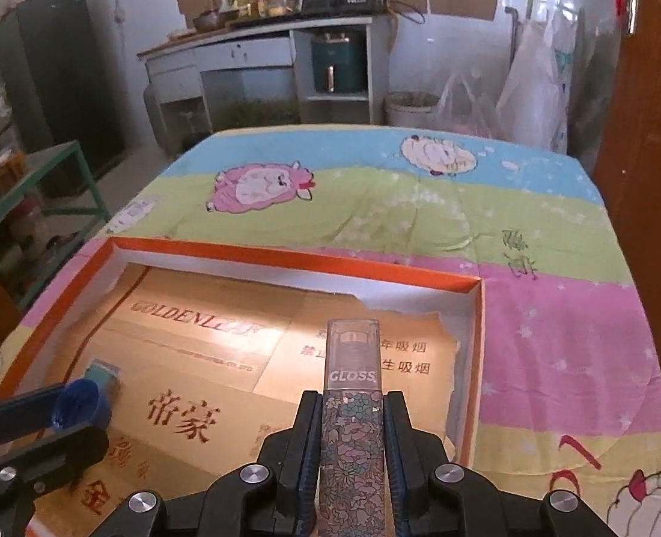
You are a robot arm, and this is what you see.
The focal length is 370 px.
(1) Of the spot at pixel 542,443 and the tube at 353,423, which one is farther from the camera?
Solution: the spot at pixel 542,443
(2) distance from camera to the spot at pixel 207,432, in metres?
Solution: about 0.176 m
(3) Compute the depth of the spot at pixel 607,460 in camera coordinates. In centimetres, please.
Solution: about 13.8 cm
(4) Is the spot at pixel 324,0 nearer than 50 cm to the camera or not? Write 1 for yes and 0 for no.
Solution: 0
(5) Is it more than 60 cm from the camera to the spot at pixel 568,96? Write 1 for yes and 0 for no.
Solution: 1
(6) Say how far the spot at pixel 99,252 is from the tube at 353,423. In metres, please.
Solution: about 0.274 m
